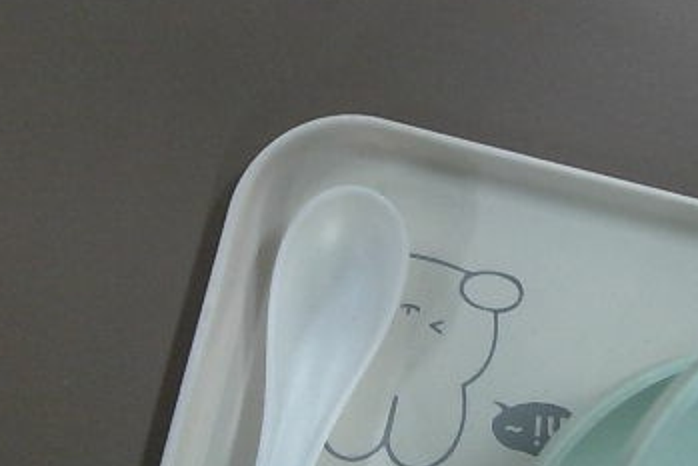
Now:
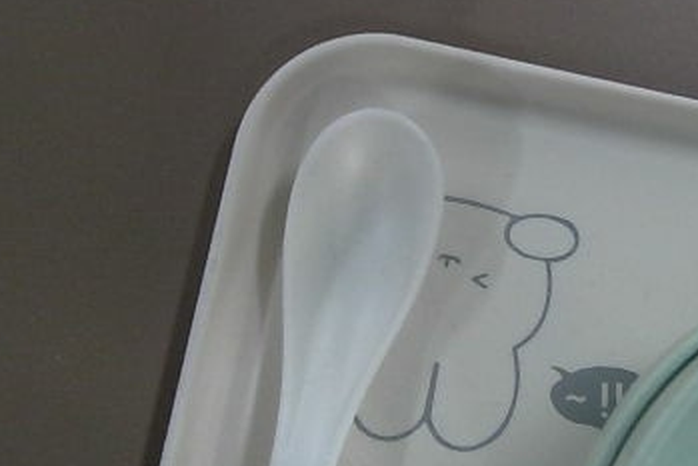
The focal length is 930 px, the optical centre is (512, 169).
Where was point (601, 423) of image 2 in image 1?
[535, 450]
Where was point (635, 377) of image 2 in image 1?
[567, 411]
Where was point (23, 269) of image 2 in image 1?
[42, 306]
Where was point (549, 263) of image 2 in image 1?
[496, 313]
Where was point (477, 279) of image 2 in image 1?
[433, 325]
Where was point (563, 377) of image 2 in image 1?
[503, 410]
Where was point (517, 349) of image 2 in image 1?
[465, 386]
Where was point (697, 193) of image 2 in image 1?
[624, 256]
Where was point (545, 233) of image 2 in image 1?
[494, 287]
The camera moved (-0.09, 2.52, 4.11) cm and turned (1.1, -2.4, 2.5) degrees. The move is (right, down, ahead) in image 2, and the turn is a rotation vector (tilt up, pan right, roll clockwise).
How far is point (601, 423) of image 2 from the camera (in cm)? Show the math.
In image 1: (535, 450)
Lens distortion: small
Without the rotation = (535, 450) rotated by (-1.1, 2.4, -2.5) degrees = (587, 468)
Parallax in y = 468 - 423 = 45 px
Pixels from centre = 468 - 169 = 299 px
Depth = (focal length · move down - pixels from centre · move ahead) / parallax = (930 · 2.52 - 299 · 4.11) / 45 = (2343.6 - 1228.89) / 45 = 1114.71 / 45 = 24.8 cm
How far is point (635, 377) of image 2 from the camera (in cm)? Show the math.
In image 1: (567, 411)
Lens distortion: small
Without the rotation = (567, 411) rotated by (-1.1, 2.4, -2.5) degrees = (618, 428)
Parallax in y = 428 - 377 = 51 px
Pixels from centre = 428 - 169 = 259 px
Depth = (focal length · move down - pixels from centre · move ahead) / parallax = (930 · 2.52 - 259 · 4.11) / 51 = (2343.6 - 1064.49) / 51 = 1279.11 / 51 = 25.1 cm
